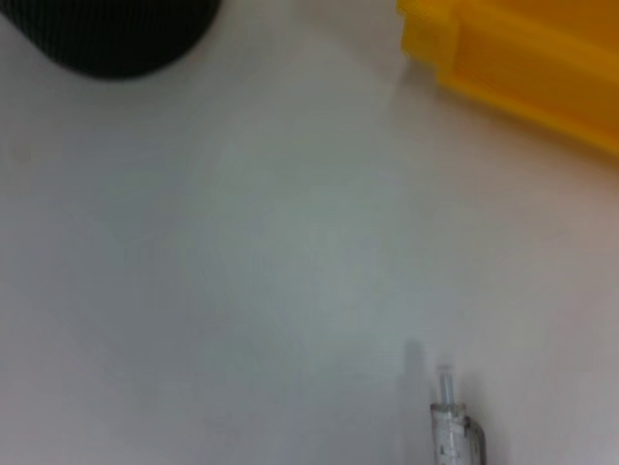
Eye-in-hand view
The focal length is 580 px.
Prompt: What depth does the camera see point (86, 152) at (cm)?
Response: 21.2 cm, roughly.

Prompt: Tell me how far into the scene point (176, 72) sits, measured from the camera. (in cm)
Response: The camera is 21.5 cm from point (176, 72).

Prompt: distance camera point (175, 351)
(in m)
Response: 0.199 m or so.

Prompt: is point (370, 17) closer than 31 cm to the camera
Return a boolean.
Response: true

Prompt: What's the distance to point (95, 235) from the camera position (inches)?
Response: Maybe 8.1 in.

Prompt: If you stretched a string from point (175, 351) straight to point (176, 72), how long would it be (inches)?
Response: Best guess: 3.9 in.

